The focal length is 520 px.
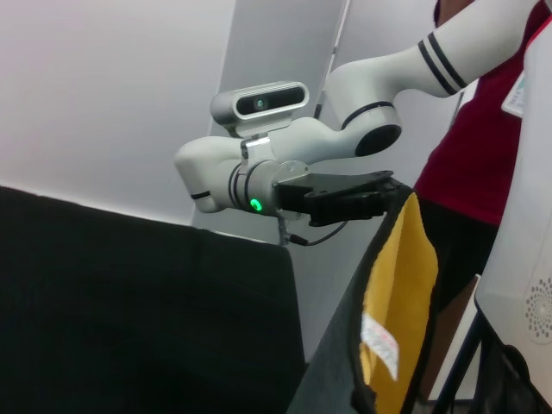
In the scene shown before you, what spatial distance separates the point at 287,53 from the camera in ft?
3.538

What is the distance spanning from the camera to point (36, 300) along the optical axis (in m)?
0.703

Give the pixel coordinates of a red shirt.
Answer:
(484, 129)

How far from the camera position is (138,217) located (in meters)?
0.951

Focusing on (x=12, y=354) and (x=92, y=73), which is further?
(x=92, y=73)

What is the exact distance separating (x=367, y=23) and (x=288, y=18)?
0.215 meters

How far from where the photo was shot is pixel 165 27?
84.2 cm

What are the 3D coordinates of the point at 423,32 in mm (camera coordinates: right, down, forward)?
(340, -394, 1180)

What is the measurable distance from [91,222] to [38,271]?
168 millimetres

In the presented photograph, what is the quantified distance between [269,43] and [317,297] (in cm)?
55.3

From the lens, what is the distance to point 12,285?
0.716 m

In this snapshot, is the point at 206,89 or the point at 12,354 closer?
the point at 12,354

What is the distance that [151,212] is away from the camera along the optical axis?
3.185 feet

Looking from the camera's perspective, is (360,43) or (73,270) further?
(360,43)

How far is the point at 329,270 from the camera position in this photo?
1156mm

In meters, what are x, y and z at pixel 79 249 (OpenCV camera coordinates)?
(-0.298, 0.063, 0.826)

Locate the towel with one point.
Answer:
(402, 285)

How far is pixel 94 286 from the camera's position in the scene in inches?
29.84

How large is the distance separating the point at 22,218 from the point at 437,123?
0.806 meters
